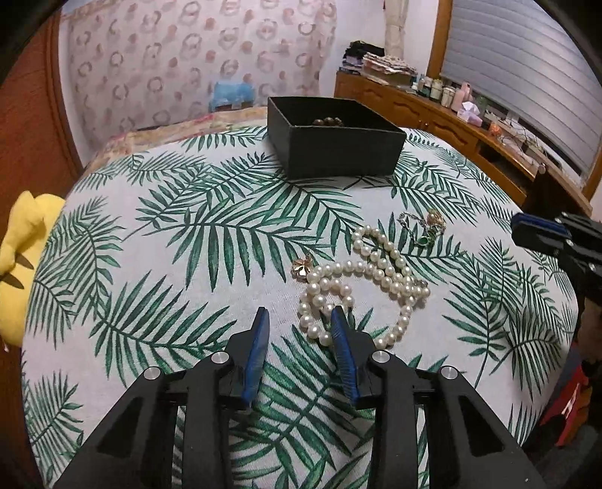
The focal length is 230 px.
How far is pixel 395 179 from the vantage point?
0.795 feet

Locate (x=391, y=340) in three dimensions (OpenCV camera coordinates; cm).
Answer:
(5.5, 5.1, 12.5)

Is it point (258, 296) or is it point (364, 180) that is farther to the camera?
point (364, 180)

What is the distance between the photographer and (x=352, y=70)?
155.0cm

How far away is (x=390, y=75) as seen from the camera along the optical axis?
120.4 cm

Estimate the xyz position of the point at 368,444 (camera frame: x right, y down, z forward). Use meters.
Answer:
(0.036, 0.099, 0.088)

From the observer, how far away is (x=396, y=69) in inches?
45.13

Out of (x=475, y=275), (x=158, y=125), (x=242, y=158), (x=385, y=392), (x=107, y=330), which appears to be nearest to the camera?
(x=385, y=392)

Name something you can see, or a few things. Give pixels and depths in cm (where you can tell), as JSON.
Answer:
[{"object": "wooden sideboard", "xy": [433, 113], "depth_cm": 103.4}, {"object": "white pearl necklace", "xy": [359, 266]}, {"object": "gold flower charm", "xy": [302, 268], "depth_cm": 15.5}]

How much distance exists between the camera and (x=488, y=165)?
0.828m

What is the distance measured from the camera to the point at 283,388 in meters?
0.107

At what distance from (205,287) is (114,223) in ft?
0.425

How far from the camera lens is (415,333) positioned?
131mm

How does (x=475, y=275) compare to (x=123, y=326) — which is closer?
(x=123, y=326)

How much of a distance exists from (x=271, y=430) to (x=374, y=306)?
97mm

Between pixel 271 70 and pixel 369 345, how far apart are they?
85.60 inches

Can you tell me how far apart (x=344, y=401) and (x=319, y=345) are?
3.5cm

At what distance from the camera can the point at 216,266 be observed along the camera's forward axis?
150 millimetres
